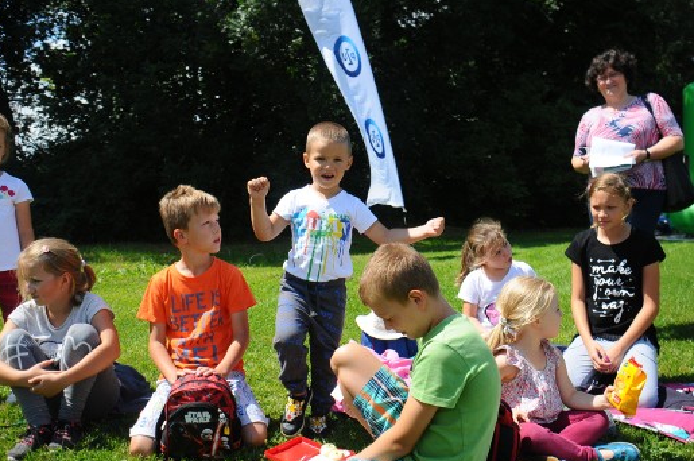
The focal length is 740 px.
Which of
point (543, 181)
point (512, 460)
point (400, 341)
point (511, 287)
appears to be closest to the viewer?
point (512, 460)

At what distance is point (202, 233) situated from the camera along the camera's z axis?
12.9 feet

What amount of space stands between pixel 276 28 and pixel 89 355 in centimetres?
1167

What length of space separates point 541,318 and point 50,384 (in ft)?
7.93

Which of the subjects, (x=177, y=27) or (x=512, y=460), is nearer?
(x=512, y=460)

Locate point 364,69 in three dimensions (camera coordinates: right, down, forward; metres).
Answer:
(0.11, -1.05, 4.83)

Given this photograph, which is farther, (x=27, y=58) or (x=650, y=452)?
(x=27, y=58)

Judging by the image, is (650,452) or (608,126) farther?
(608,126)

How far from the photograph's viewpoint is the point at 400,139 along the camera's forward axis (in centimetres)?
1695

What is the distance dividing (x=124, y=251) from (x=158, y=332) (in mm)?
10188

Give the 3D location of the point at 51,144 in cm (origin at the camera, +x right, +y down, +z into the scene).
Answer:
(-649, -188, 1662)

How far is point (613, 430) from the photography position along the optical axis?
3729 millimetres

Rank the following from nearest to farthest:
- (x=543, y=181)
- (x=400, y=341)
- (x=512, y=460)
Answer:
(x=512, y=460) < (x=400, y=341) < (x=543, y=181)

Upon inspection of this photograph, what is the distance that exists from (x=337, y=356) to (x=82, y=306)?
1.74 m

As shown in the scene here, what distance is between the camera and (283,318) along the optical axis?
3.96m

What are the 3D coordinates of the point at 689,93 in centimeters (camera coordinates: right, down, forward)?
(580, -232, 1244)

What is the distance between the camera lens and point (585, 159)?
5.58m

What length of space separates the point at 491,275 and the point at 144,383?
7.26ft

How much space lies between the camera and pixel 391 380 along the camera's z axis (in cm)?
285

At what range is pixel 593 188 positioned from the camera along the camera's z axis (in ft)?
14.6

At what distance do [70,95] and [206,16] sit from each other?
3.78 metres

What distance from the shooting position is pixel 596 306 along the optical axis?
4.52 m

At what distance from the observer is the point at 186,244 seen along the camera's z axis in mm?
4001
